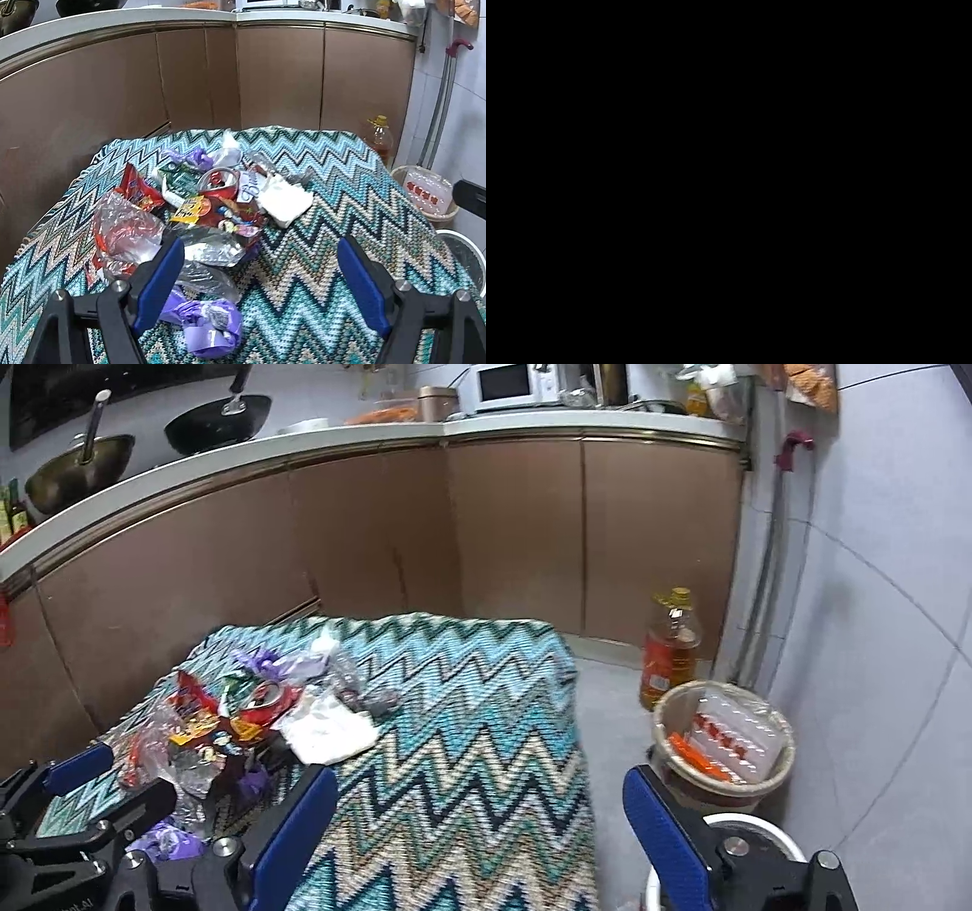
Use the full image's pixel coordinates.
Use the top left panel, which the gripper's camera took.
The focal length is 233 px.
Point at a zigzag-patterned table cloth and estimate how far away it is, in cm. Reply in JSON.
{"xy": [302, 298], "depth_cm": 19.6}
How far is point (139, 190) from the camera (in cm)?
28.2
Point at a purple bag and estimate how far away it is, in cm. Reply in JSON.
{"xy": [208, 325], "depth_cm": 13.0}
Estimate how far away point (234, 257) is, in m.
0.19
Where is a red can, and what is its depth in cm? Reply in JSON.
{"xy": [219, 184], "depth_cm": 28.5}
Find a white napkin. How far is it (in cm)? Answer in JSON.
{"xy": [284, 200], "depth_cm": 28.6}
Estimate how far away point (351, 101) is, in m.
1.06
